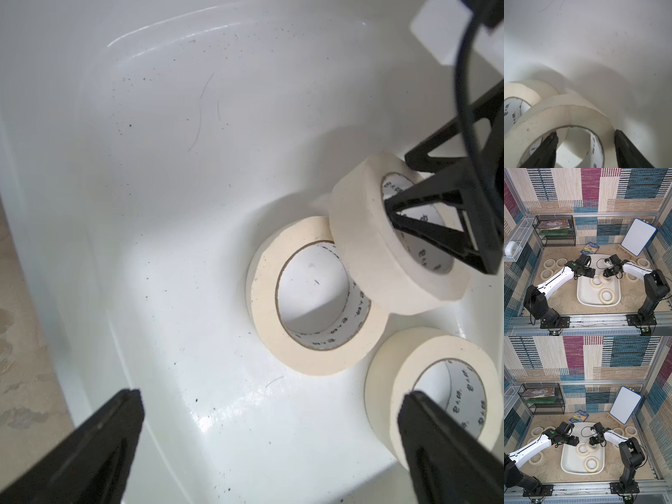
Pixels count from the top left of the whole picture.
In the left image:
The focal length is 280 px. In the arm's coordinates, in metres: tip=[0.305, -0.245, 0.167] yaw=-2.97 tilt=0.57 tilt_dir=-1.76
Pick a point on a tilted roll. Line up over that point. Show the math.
Tilted roll: at (367, 244)
Going straight down, the gripper lands at: (238, 320)
Gap right in the picture ≈ 0.081 m
Gap up in the picture ≈ 0.056 m
Picture right, in the arm's axes = (cos(yaw), sin(yaw)) = (cos(-2.97), sin(-2.97)) = (-0.985, -0.171)
Picture up, in the arm's axes = (-sin(yaw), cos(yaw)) = (0.171, -0.985)
Move = gap right × picture right + gap up × picture up = 0.081 × (-0.985, -0.171) + 0.056 × (0.171, -0.985) = (-0.070, -0.069) m
Goal = tip + move = (0.305, -0.245) + (-0.070, -0.069) = (0.235, -0.314) m
Length of the move = √((-0.070)² + (-0.069)²) = 0.098 m
Lined up before moving (within 0.02 m)? 0.098 ≥ 0.02, so no
